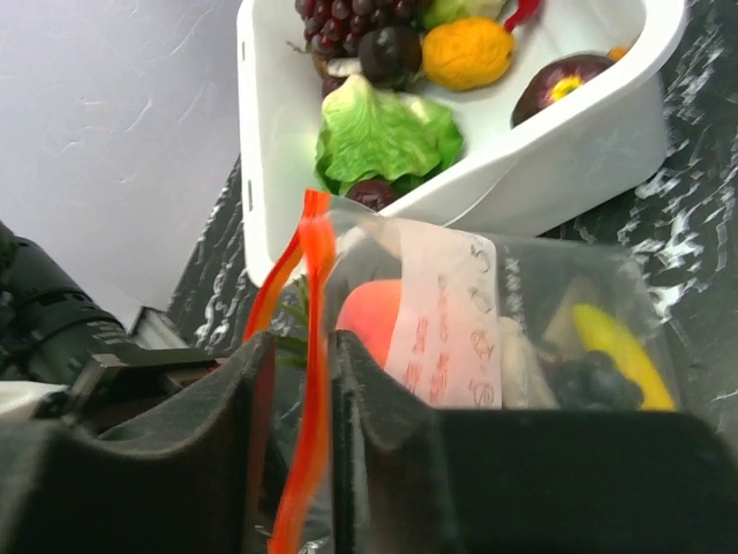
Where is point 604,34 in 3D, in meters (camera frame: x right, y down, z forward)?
(0.184, -0.191, 0.408)

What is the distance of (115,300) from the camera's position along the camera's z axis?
74.3 centimetres

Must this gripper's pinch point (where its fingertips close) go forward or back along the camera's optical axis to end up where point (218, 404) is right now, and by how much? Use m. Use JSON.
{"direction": "back", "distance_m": 0.064}

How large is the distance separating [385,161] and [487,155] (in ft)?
0.54

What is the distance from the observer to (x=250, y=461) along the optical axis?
0.360ft

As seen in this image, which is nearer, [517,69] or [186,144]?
[517,69]

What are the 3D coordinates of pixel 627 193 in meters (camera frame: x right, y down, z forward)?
(0.189, -0.061, 0.384)

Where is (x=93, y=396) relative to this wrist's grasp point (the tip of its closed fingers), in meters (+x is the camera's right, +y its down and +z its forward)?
(-0.070, 0.021, 0.009)

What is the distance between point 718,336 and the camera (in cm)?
32.1

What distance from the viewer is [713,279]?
0.33 m

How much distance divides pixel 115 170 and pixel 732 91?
692mm

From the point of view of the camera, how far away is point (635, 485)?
32 mm

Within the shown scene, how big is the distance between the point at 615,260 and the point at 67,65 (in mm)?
664

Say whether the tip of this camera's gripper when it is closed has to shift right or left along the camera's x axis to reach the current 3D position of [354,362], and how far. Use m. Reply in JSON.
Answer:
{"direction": "right", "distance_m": 0.018}

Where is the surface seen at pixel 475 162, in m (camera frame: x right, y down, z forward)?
(0.060, -0.066, 0.293)

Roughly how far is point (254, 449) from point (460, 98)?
1.517ft

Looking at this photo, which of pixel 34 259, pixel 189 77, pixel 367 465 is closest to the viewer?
pixel 367 465

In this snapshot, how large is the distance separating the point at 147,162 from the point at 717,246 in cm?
68.3

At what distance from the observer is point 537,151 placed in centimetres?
29.5

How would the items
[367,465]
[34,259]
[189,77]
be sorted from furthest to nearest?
[189,77], [34,259], [367,465]

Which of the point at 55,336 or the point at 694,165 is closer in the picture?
the point at 55,336

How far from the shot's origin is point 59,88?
2.004ft

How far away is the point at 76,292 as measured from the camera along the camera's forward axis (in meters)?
0.22

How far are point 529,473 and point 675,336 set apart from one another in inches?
13.99

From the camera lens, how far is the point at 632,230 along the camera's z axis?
0.37 meters

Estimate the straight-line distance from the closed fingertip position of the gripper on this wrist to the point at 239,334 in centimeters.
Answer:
48.9

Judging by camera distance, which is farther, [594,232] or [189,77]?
[189,77]
